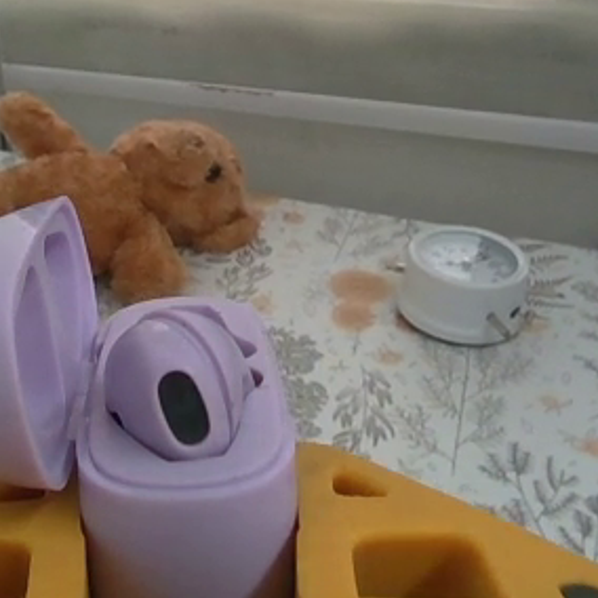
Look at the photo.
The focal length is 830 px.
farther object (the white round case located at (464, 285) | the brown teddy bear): the brown teddy bear
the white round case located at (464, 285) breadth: 0.081 metres
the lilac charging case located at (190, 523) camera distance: 0.067 metres
